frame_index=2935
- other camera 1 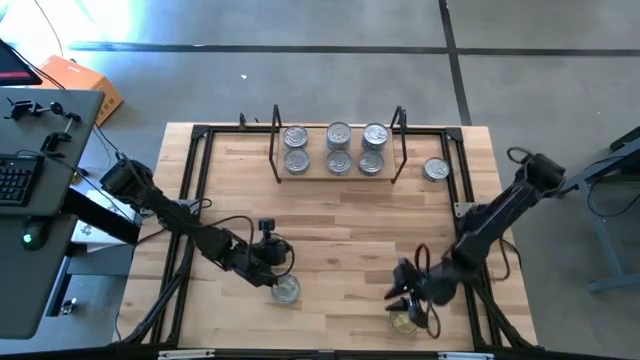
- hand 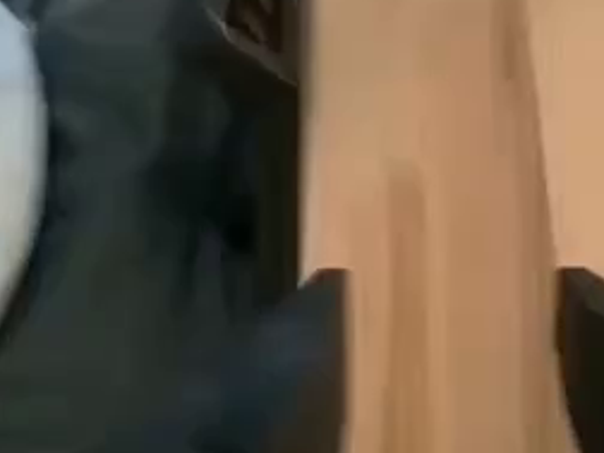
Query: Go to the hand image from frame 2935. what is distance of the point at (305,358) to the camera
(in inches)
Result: 3.1 inches.
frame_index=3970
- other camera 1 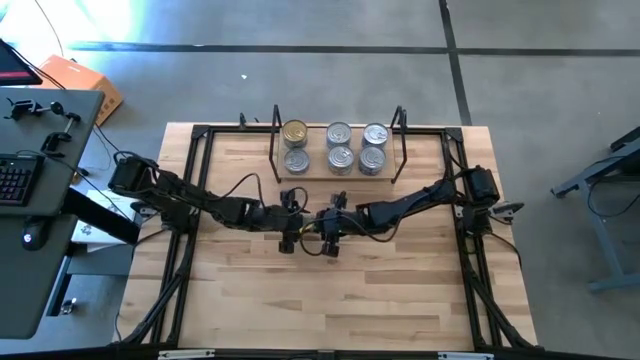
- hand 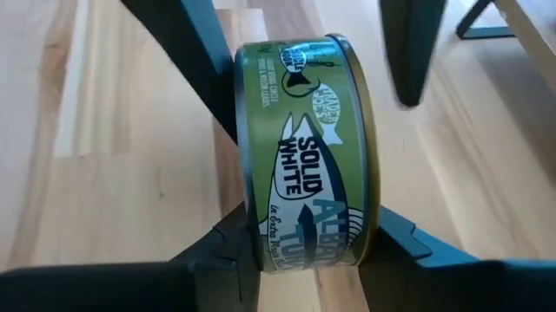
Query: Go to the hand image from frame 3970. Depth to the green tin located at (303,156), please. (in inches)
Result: 2.7 inches.
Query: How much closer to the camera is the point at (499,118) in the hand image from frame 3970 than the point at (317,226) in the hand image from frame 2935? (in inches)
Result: 3.7 inches.
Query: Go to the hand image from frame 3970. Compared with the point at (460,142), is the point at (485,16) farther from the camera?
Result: Yes.
